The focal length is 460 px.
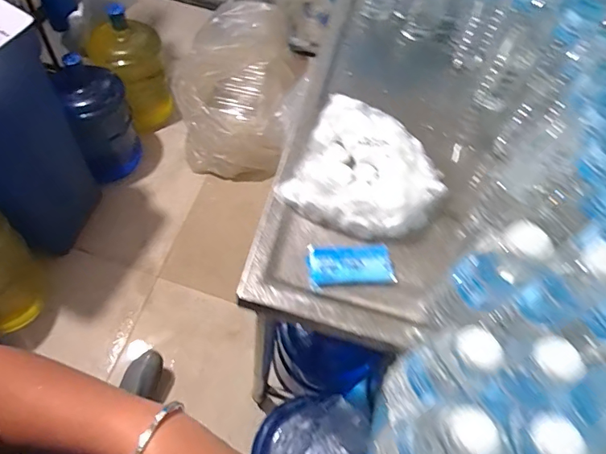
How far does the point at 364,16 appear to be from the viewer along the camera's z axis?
891 millimetres

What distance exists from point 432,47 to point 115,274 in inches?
46.63

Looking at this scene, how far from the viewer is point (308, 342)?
3.519 ft

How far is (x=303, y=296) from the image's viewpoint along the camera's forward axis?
1.915 ft

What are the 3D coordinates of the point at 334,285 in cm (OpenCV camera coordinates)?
(3.7, 7.2, 59.7)

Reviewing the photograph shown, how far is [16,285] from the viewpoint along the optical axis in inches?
49.93

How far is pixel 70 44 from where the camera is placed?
5.047 feet

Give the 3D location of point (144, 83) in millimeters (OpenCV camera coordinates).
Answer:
(-609, -551, 1665)

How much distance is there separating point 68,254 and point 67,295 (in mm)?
149

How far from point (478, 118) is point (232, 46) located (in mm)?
1060

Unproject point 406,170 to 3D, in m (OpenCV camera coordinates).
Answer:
(0.144, -0.081, 0.659)

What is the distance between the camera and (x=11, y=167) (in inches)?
47.02

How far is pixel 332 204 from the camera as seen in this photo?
24.33 inches

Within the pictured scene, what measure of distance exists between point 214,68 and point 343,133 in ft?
3.56

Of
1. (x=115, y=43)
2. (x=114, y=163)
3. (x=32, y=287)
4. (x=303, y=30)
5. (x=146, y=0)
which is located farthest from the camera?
(x=146, y=0)

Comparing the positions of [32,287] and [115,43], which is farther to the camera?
[115,43]

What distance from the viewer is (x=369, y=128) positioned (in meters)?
0.68

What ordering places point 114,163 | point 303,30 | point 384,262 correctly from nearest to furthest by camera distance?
1. point 384,262
2. point 114,163
3. point 303,30

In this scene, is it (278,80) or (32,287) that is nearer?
(32,287)

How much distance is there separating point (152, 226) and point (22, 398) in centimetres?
131.1

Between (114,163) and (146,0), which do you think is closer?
(114,163)

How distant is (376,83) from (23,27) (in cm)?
78.4

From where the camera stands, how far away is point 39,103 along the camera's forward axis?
105.7cm
